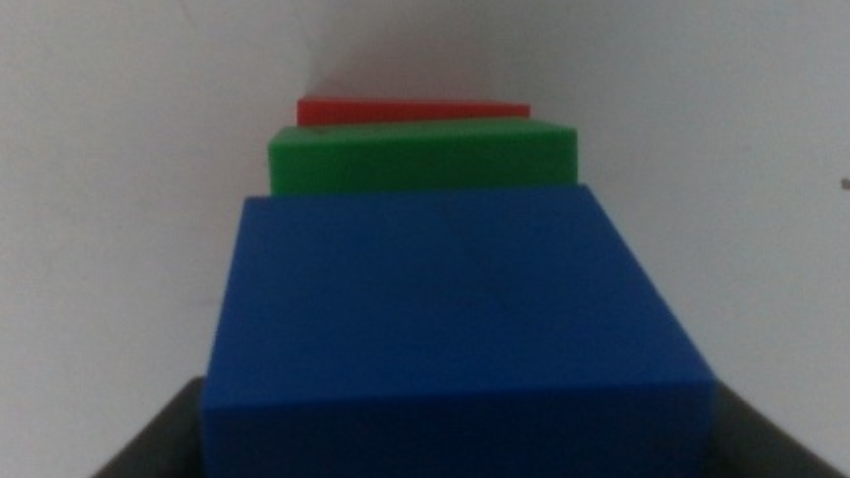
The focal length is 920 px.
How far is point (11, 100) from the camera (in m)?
0.233
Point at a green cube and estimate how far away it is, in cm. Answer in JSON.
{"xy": [499, 151], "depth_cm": 18.2}
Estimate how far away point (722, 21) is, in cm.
24.5
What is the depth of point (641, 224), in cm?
25.2
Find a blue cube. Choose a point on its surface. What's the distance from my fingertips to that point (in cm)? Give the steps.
Where the fingertips would meet: pixel (444, 441), depth ≈ 11.9 cm
Blue cube: pixel (458, 395), depth ≈ 10.2 cm
Ahead = object depth - fingertip depth = 10.2 - 11.9 = -1.7 cm
Right of the fingertips ≈ 0.1 cm
Down from the fingertips ≈ -1.0 cm
Straight-line distance = √(ahead² + right² + down²) = √((-1.7)² + 0.1² + (-1.0)²) = 2.0 cm
